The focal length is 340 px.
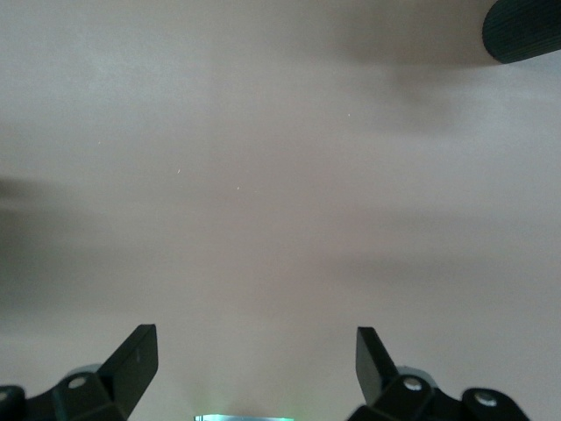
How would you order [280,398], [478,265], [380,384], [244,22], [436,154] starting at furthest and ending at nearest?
[280,398]
[478,265]
[436,154]
[244,22]
[380,384]

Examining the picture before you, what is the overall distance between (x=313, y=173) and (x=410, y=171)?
15.8cm

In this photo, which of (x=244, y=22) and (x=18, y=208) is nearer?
(x=244, y=22)

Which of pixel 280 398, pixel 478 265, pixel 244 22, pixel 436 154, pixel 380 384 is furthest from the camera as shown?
pixel 280 398

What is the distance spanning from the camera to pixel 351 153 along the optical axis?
0.541m

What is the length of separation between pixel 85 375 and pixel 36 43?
1.866 ft

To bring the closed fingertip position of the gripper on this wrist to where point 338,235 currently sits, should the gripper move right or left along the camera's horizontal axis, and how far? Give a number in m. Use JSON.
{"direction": "right", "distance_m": 0.105}

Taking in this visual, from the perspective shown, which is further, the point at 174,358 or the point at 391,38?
the point at 174,358

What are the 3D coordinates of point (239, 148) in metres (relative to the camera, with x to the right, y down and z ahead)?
(-0.068, -0.100, 0.536)

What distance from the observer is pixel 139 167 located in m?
0.541

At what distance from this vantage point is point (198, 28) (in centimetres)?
49.6

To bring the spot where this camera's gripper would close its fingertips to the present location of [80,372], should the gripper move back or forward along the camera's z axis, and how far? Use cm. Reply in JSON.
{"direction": "back", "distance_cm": 4.8}

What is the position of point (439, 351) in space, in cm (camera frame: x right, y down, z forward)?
(29.1, 25.9, 62.5)

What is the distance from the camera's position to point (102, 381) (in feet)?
0.372

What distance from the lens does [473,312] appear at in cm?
60.8

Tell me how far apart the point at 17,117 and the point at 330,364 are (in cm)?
66.8

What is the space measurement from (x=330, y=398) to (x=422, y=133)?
0.510m

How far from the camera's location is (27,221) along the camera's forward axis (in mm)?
557

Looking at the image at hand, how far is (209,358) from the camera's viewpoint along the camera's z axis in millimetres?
621

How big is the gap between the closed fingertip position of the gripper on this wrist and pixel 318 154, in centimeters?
41.1

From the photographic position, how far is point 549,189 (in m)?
0.559

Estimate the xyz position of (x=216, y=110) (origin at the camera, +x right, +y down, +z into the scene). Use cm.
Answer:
(-10.3, -15.6, 52.3)

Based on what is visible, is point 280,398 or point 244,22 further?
point 280,398

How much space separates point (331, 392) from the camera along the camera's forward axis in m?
0.642

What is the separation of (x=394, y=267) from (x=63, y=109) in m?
0.594

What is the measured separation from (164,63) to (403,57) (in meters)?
0.361

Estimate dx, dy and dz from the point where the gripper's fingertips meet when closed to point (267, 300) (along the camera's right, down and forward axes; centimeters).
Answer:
(-1.5, 9.6, 43.2)
